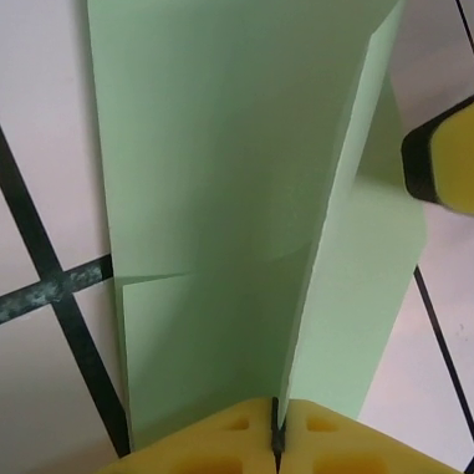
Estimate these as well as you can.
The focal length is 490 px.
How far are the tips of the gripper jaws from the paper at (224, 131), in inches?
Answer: 2.5 inches.
